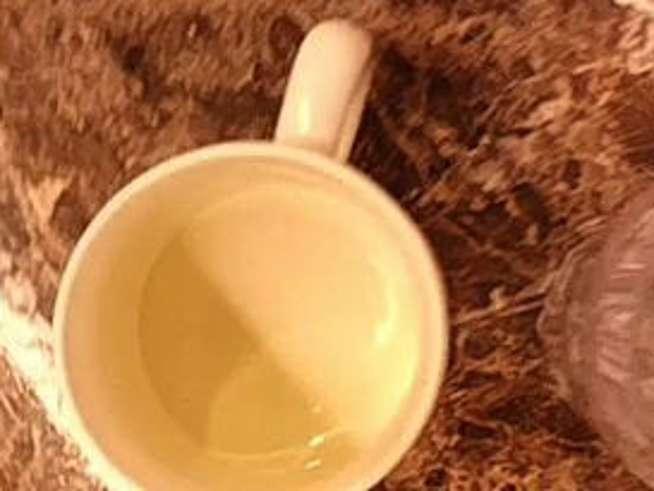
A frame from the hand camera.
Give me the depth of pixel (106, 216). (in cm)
18.8 centimetres
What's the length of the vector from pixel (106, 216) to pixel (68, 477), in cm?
12.3 centimetres
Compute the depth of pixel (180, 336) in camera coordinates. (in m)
0.210 metres
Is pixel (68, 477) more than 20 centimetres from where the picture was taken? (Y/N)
Y
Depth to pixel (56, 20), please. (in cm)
27.8 centimetres
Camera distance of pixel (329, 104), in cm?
19.7 centimetres
